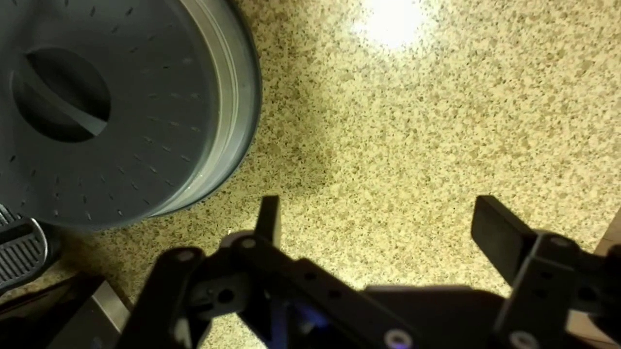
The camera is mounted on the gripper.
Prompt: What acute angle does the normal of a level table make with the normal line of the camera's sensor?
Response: 19 deg.

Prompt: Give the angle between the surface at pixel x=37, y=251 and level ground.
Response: 2 deg.

